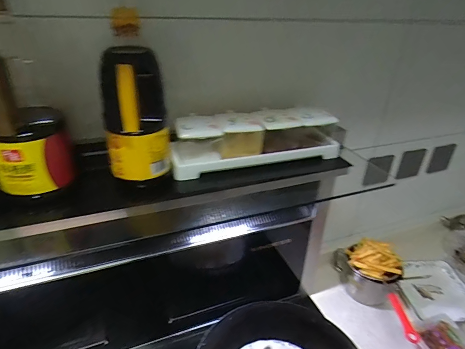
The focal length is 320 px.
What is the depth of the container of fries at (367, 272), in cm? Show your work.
Endpoints: (333, 266), (403, 266)
Physical span: about 18.6 cm
Span in pixels = 403 - 333 = 70 px
Distance = focal length * physical span / span in pixels = 320 * 18.6 / 70 = 85.0 cm
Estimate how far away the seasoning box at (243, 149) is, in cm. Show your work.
Endpoints: (171, 157), (344, 132)
Physical span: about 31.5 cm
Span in pixels = sqrt((344 - 171)^2 + (157 - 132)^2) = 175 px
Distance = focal length * physical span / span in pixels = 320 * 31.5 / 175 = 57.6 cm
